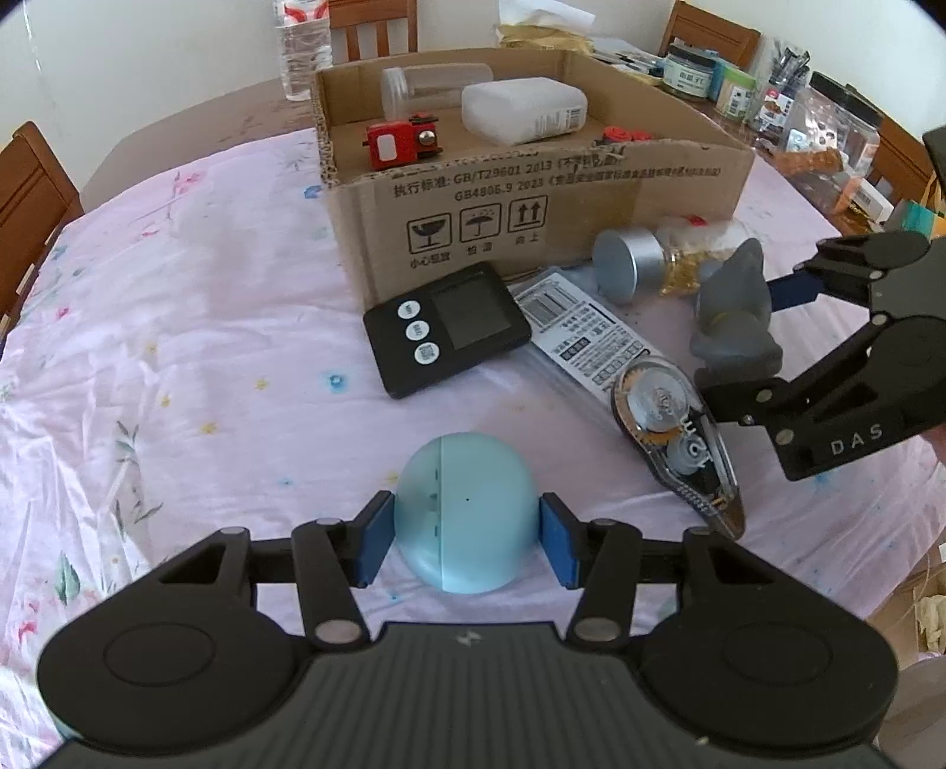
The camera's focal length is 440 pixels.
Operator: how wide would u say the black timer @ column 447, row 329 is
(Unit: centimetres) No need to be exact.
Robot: 7 cm, roughly.
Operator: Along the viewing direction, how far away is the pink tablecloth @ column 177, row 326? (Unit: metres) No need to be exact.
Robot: Approximately 0.21 m.
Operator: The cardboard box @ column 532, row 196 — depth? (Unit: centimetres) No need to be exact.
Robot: 19 cm, roughly.
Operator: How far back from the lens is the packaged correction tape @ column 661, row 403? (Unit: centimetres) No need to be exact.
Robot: 17 cm.
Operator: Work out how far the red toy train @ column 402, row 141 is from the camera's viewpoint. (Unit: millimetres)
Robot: Somewhere near 247 mm.
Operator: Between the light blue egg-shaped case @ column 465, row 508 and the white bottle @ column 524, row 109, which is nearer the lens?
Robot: Pretty sure it's the light blue egg-shaped case.
